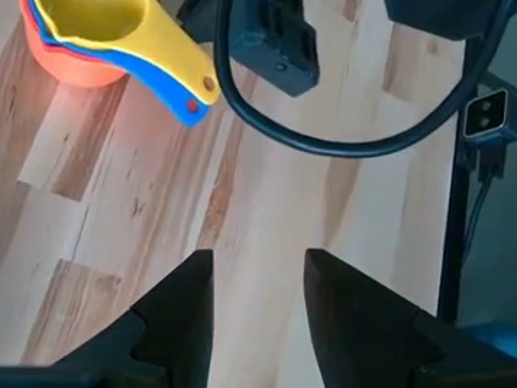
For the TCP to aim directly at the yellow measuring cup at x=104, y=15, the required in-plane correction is four inches left and two inches up.
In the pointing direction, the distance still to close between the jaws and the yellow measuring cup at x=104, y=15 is ten inches.
